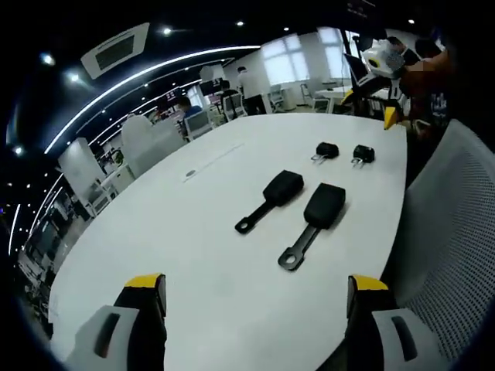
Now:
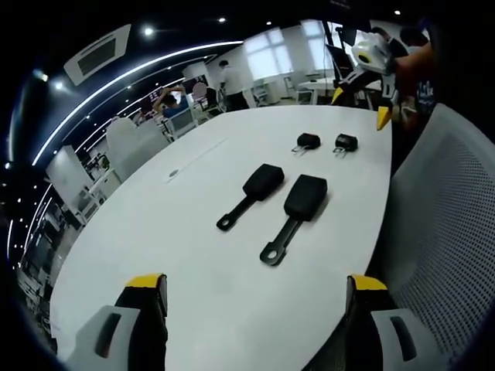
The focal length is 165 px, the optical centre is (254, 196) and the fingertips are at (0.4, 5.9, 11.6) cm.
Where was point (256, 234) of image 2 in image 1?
[275, 239]
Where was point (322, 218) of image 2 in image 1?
[340, 226]
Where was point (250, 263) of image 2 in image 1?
[266, 267]
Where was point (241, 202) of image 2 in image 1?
[260, 206]
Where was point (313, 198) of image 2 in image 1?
[332, 206]
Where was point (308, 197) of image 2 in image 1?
[327, 205]
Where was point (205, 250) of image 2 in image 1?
[221, 252]
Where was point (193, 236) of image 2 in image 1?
[209, 238]
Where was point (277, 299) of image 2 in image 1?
[292, 303]
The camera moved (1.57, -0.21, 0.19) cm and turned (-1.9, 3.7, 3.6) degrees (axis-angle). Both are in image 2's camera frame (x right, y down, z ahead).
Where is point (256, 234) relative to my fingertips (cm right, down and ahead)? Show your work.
In image 1: (275, 239)
Lens distortion: too large to triangulate
Depth by eye ≈ 23.8 cm
Right of the camera = (x − centre x) × depth / focal length = (256 − 254) × 23.8 / 165 = 0.3 cm
Down from the camera = (y − centre y) × depth / focal length = (234 − 196) × 23.8 / 165 = 5.5 cm
Offset = (right, down, depth) − fingertips = (0.3, 5.5, 23.8) − (0.4, 5.9, 11.6) = (-0.1, -0.4, 12.2) cm
Between the fingers? no
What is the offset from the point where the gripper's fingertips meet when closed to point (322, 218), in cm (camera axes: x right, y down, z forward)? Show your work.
In image 1: (340, 226)
Lens distortion: too large to triangulate
Depth by eye ≈ 22.3 cm
Right of the camera ≈ 10.0 cm
Down from the camera ≈ 3.2 cm
Offset = (right, down, depth) − fingertips = (10.0, 3.2, 22.3) − (0.4, 5.9, 11.6) = (9.6, -2.7, 10.7) cm
Between the fingers? no
